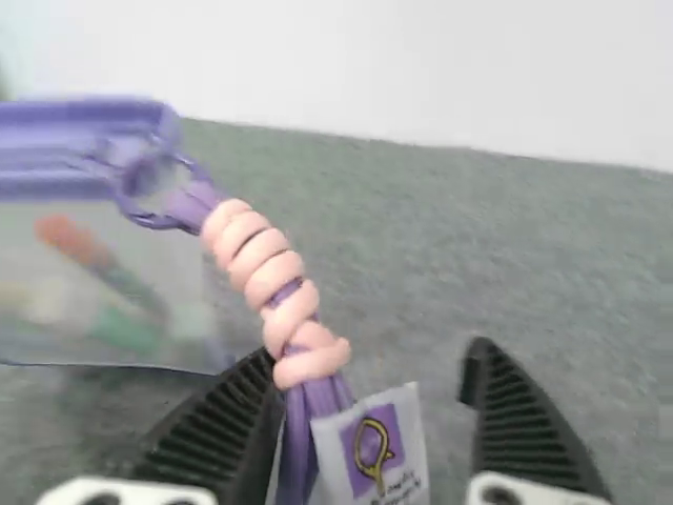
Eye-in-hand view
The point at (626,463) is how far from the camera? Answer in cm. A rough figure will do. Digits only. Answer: 28
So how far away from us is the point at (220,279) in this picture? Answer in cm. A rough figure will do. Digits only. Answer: 36
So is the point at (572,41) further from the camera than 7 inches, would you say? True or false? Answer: True
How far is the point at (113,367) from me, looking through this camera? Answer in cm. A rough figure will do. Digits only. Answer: 30
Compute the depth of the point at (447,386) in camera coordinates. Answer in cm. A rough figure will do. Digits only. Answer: 31
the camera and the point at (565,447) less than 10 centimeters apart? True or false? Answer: True
